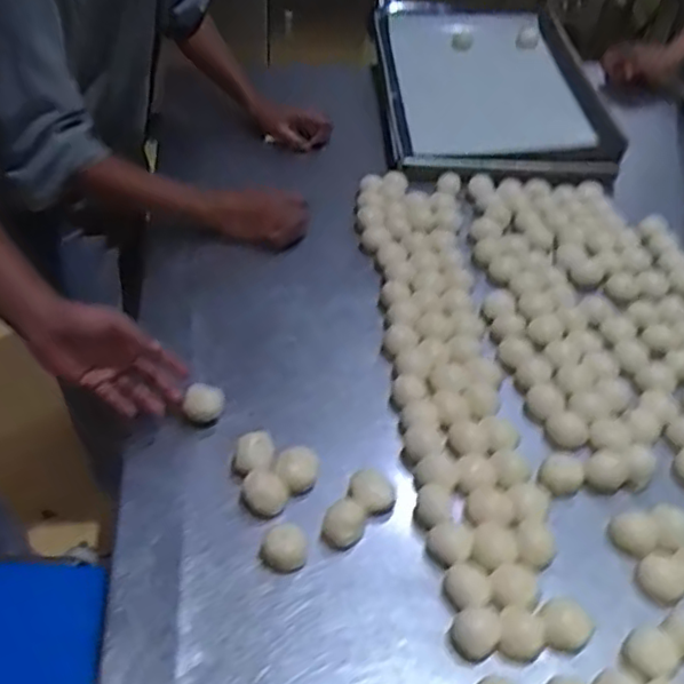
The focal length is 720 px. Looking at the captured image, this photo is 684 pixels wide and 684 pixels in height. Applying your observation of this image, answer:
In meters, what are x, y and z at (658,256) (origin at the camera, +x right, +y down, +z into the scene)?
(0.465, -0.125, 1.080)

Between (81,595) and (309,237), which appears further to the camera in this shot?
(309,237)

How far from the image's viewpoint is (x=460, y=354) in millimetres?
898

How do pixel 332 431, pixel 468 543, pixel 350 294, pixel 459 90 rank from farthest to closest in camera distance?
pixel 459 90 → pixel 350 294 → pixel 332 431 → pixel 468 543

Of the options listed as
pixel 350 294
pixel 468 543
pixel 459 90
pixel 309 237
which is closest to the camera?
pixel 468 543

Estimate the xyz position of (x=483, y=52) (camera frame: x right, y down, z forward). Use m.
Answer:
(0.284, -0.584, 1.468)

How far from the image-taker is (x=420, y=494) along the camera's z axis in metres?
0.75

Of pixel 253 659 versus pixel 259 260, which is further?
pixel 259 260

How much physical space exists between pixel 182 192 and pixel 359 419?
19.84 inches

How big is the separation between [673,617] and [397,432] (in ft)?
1.06

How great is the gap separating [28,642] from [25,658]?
1.5 cm

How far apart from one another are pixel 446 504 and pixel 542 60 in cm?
108.3

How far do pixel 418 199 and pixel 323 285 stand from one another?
0.23 metres

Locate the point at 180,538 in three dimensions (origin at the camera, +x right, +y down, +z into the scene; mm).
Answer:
(-161, 195, 716)

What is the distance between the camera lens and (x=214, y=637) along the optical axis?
2.118 ft

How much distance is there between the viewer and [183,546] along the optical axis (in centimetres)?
70.8

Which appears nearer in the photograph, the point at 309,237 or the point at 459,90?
the point at 309,237

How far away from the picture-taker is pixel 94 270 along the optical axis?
1393 millimetres

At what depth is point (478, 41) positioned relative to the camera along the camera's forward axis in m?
1.46

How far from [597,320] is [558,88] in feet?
2.38

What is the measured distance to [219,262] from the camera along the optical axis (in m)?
1.11

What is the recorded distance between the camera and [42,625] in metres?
0.76

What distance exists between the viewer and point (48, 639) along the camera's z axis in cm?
75.6
